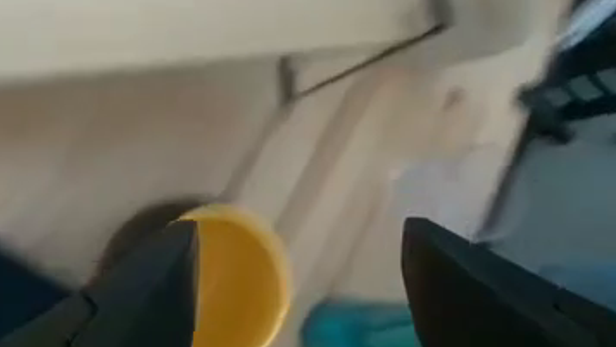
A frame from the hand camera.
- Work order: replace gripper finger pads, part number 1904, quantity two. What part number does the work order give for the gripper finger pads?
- Part number 1904
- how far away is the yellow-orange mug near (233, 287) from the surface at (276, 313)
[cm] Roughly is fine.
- The distance of the surface at (276, 313) from the yellow-orange mug near (233, 287) is about 3 cm.
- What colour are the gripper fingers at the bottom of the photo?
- Black or very dark grey
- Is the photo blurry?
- Yes, the photo is blurry.
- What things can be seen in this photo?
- A rounded cup-like object, a wooden surface, two dark gripper fingers, a pale panel along the top and some blurry items at the right.
